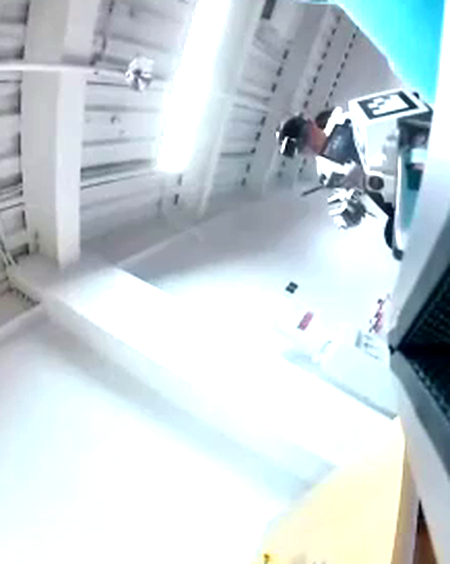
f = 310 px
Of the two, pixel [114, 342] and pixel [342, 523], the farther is pixel [114, 342].
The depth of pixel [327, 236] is 14.3 ft.
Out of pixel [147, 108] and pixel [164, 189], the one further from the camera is pixel [164, 189].
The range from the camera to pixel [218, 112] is 10.7 ft.
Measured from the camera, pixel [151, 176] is 10.0 ft away.
